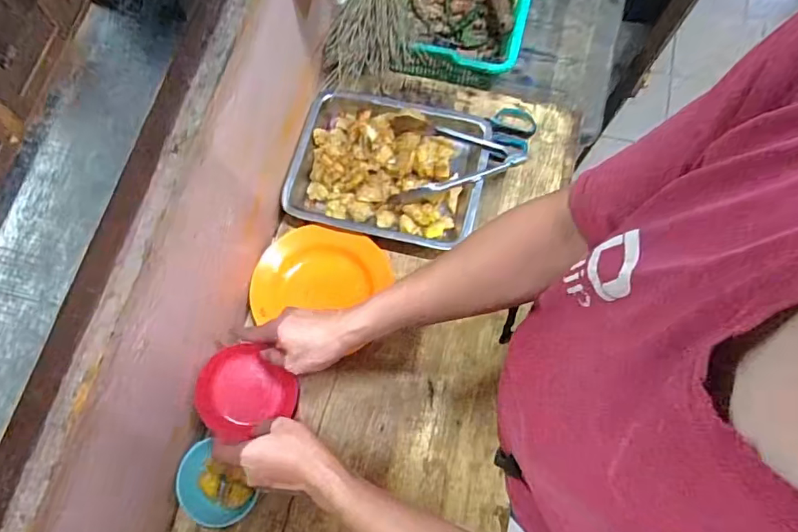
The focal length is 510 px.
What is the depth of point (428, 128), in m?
0.795
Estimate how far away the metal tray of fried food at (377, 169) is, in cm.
82.7
